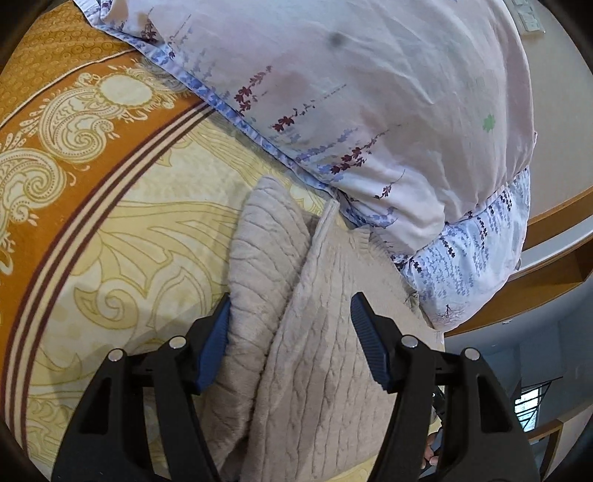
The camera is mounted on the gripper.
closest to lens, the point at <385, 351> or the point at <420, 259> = the point at <385, 351>
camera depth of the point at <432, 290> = 13.4 inches
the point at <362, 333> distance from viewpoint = 3.9 inches
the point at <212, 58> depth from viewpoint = 4.4 inches
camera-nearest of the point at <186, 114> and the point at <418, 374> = the point at <418, 374>
